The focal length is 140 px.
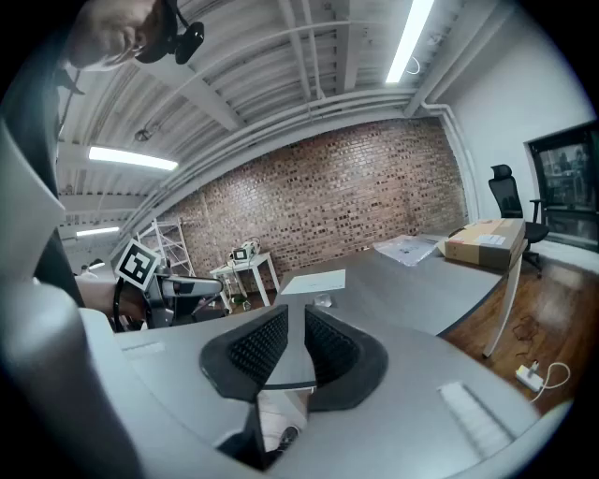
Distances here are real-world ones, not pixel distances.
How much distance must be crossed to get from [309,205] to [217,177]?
1.836 meters

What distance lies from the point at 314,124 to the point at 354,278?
7.866ft

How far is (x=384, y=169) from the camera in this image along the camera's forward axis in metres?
1.883

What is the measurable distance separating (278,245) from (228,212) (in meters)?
1.106

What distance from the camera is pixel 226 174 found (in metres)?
2.314

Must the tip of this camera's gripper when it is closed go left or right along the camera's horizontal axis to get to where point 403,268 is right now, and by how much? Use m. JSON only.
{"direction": "right", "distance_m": 0.489}

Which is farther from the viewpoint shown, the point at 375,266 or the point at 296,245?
the point at 296,245

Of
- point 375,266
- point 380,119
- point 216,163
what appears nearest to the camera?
point 375,266

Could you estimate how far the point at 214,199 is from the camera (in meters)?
2.411

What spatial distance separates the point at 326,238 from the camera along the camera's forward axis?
2.160 m

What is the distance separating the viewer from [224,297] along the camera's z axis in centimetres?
200.9

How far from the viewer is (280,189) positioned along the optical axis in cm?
218.2

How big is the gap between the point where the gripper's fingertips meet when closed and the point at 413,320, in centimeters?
39.1

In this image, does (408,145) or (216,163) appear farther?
(216,163)

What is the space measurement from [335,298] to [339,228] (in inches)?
66.94

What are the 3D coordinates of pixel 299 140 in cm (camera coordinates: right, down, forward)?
(1.3, -156.1, 203.8)

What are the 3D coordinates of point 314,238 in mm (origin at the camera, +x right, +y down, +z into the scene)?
(247, 26, 2188)

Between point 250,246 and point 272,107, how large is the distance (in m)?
2.226

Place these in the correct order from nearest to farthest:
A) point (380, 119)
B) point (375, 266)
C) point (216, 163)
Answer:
point (375, 266) < point (380, 119) < point (216, 163)

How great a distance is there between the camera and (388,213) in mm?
1953

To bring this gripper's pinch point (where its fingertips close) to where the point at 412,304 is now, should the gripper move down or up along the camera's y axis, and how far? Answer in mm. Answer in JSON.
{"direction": "down", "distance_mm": 153}

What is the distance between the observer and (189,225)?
8.560ft

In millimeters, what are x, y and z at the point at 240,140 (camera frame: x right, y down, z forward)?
(-894, -1449, 1799)

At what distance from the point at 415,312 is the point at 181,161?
364.7 cm

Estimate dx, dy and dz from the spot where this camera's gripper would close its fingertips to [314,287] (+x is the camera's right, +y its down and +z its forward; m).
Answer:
(0.084, 0.196, 0.552)

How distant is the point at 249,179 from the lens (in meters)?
2.248
